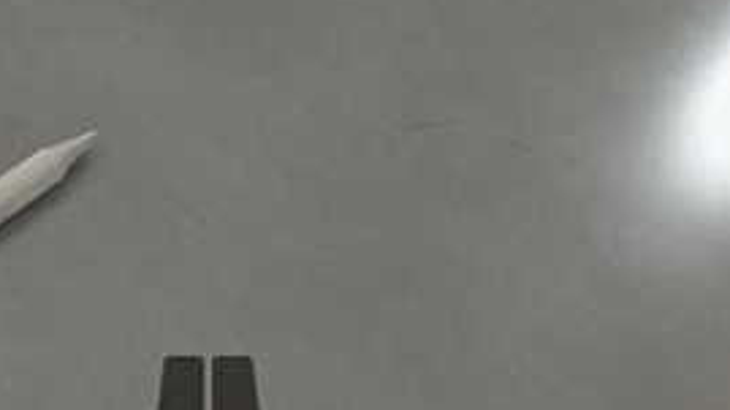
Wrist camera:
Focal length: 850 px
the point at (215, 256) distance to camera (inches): 8.5
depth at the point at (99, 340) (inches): 7.6
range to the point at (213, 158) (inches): 9.3
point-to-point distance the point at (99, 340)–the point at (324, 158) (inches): 3.4
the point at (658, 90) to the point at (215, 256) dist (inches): 6.6
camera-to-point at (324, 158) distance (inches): 9.7
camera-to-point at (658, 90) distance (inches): 12.0
